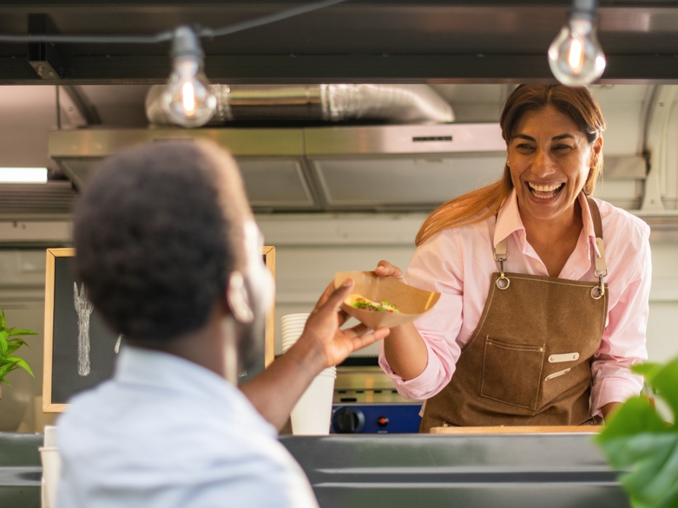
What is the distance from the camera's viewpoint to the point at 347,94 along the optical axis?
12.4 feet

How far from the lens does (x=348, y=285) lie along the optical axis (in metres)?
1.51

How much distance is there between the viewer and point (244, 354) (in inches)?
37.0

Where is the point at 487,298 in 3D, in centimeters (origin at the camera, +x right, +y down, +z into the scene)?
(36, 11, 217)

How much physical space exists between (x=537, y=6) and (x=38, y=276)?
3334 millimetres

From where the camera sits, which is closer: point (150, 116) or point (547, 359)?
point (547, 359)

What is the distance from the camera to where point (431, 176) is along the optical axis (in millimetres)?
3933

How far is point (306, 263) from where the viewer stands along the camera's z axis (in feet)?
14.4

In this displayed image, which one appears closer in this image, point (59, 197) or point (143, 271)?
point (143, 271)

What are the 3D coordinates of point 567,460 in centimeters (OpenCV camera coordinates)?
(41, 37, 158)

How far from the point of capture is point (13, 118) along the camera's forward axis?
4.42 metres

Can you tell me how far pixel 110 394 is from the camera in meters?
0.88

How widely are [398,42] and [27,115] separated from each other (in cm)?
303

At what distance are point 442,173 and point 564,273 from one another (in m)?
1.75

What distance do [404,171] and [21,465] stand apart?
2508 millimetres

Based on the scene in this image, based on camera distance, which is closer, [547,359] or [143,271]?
[143,271]

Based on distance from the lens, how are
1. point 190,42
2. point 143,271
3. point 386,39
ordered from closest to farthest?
point 143,271
point 190,42
point 386,39

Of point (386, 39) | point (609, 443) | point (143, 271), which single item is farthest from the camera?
point (386, 39)

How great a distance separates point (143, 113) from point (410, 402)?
6.28ft

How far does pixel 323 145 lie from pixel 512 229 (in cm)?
175

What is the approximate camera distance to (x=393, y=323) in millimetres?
1656

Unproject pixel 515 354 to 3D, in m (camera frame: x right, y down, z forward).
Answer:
(0.43, 0.24, 2.16)

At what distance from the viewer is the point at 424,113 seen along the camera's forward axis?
3.89m
